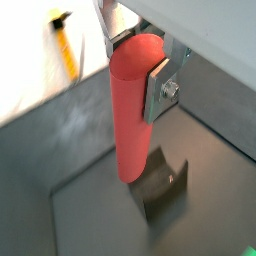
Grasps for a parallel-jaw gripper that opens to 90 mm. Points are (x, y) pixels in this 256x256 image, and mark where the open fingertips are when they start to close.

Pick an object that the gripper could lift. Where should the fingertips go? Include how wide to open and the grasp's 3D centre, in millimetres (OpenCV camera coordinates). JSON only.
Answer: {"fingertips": [[160, 186], [175, 207]], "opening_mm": 51, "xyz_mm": [98, 115, 356]}

